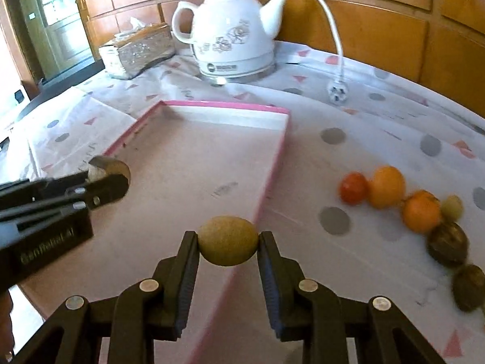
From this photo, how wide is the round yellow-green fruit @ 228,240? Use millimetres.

Approx. 28 millimetres.

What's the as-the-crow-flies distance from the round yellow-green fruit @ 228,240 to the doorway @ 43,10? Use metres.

Approx. 4.433 metres.

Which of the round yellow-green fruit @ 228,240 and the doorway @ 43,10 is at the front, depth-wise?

The round yellow-green fruit.

